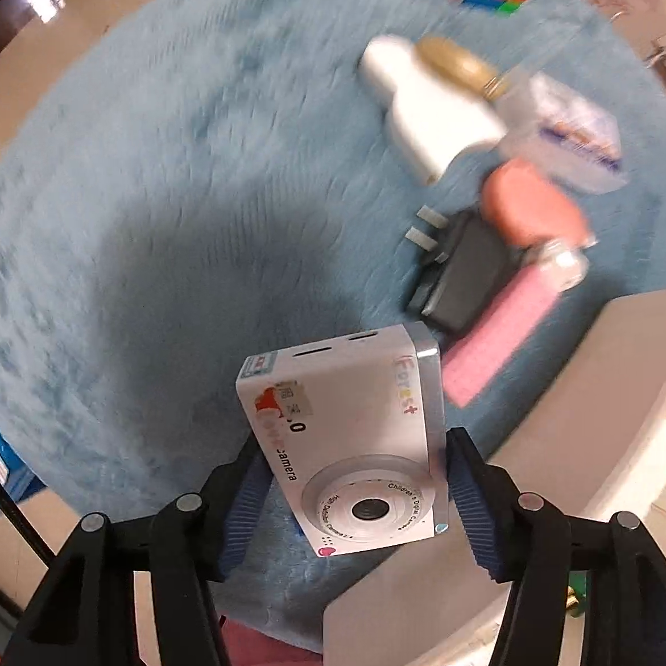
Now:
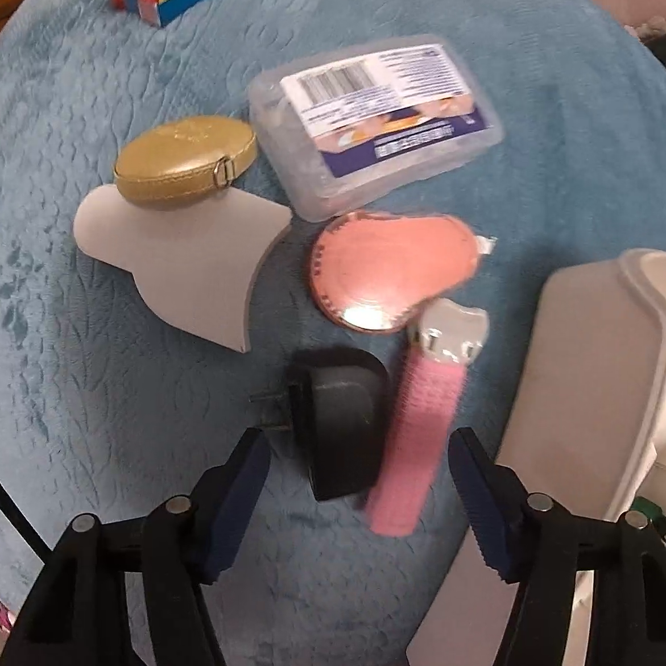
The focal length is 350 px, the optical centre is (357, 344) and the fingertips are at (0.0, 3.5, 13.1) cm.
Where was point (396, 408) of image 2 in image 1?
[506, 286]
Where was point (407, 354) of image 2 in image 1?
[522, 266]
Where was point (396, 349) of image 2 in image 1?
[516, 260]
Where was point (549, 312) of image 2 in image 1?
[607, 317]
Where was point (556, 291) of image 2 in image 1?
[617, 306]
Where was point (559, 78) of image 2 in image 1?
[664, 197]
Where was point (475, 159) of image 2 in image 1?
[602, 193]
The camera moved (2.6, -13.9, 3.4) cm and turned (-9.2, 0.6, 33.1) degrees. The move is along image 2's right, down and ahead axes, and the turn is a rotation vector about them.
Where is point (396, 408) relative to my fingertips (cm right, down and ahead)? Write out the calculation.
Same point in image 1: (506, 286)
Lens distortion: too large to triangulate
Depth by eye ~ 13.6 cm
Right of the camera = (x - centre x) * depth / focal length = (396 - 357) * 13.6 / 350 = 1.5 cm
Down from the camera = (y - centre y) * depth / focal length = (408 - 344) * 13.6 / 350 = 2.5 cm
From the fingertips = (right, down, depth) - fingertips = (1.5, 2.5, 13.6) - (0.0, 3.5, 13.1) = (1.5, -1.0, 0.5) cm
Is that point where the fingertips would close? maybe
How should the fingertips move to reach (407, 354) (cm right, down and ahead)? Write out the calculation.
Same point in image 1: (522, 266)
Lens distortion: too large to triangulate
Depth by eye ~ 13.7 cm
Right of the camera = (x - centre x) * depth / focal length = (407 - 357) * 13.7 / 350 = 2.0 cm
Down from the camera = (y - centre y) * depth / focal length = (354 - 344) * 13.7 / 350 = 0.4 cm
From the fingertips = (right, down, depth) - fingertips = (2.0, 0.4, 13.7) - (0.0, 3.5, 13.1) = (2.0, -3.1, 0.6) cm
Is that point where the fingertips would close? no
